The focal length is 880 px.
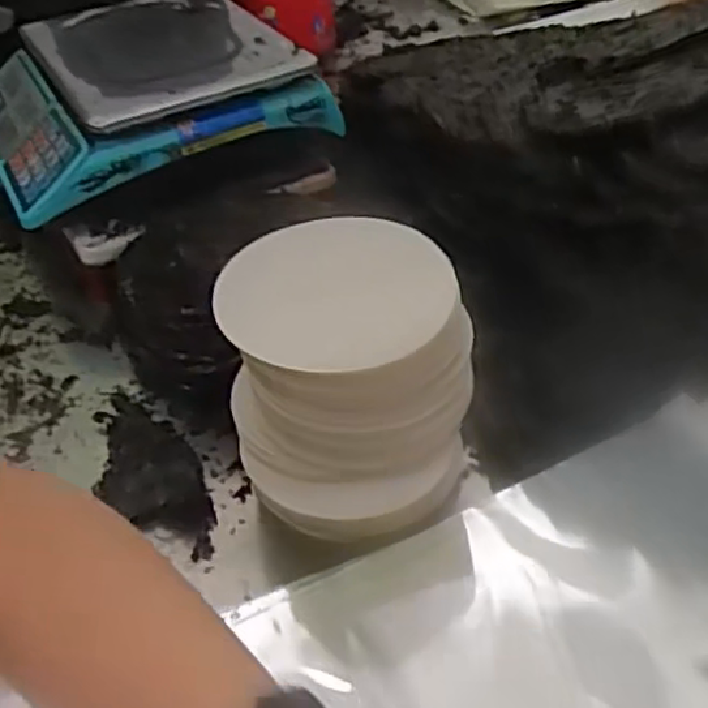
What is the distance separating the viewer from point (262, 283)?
55.4 cm

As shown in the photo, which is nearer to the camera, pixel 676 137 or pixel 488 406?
pixel 676 137

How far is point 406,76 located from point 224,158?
0.817 feet

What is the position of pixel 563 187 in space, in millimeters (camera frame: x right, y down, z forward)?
(164, -131, 689)

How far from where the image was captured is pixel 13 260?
35.91 inches

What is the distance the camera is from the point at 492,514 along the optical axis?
23.36 inches

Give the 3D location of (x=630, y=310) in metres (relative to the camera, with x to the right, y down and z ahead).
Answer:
(0.207, -0.033, 0.664)

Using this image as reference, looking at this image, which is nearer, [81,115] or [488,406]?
[488,406]

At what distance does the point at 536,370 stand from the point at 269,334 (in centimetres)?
26.1

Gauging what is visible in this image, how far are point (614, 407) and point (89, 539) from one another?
0.418m

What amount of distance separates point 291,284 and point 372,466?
0.126 metres

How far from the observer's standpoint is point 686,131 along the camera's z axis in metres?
0.563

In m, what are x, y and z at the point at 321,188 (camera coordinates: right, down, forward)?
(-0.032, -0.164, 0.859)

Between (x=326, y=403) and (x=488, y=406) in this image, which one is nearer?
(x=326, y=403)

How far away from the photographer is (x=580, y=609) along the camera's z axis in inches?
21.66

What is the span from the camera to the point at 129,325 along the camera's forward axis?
0.722m

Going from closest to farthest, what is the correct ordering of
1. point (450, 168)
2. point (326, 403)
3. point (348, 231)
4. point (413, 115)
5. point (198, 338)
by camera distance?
1. point (326, 403)
2. point (348, 231)
3. point (198, 338)
4. point (450, 168)
5. point (413, 115)

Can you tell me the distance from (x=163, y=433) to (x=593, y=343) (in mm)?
340

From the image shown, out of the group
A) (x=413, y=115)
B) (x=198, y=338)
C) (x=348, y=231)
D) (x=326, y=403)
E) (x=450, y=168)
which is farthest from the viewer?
(x=413, y=115)

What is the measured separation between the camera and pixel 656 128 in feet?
1.888

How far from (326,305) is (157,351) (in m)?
0.235

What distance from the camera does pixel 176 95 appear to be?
2.697 ft

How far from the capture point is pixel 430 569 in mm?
573
